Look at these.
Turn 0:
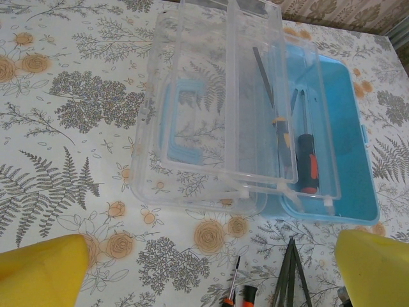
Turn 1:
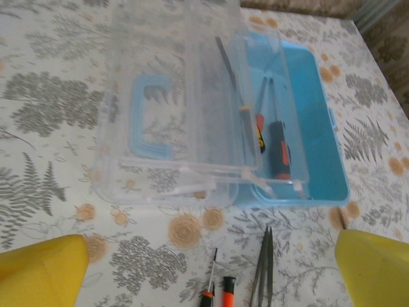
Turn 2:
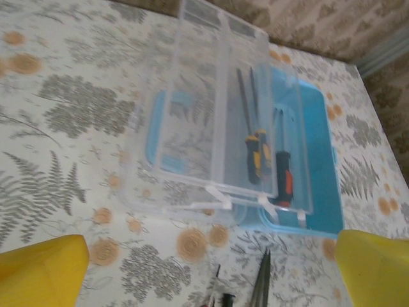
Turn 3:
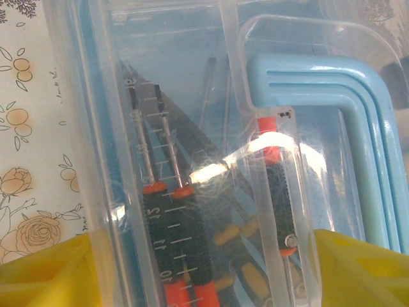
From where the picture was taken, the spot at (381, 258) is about 7.0 cm away.
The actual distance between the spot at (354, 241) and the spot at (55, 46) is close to 21.7 cm.
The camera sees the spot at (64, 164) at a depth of 18.0 cm.
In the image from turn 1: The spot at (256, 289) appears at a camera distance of 31.3 cm.
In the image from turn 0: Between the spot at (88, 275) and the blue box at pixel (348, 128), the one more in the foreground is the spot at (88, 275).
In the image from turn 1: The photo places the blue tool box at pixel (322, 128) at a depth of 38.2 cm.
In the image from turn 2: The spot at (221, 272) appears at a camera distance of 32.7 cm.
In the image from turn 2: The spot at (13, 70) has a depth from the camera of 29.9 cm.
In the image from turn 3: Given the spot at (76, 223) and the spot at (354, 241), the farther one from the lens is the spot at (76, 223).
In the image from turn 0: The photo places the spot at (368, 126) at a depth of 49.6 cm.
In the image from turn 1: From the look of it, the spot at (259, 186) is 26.5 cm from the camera.
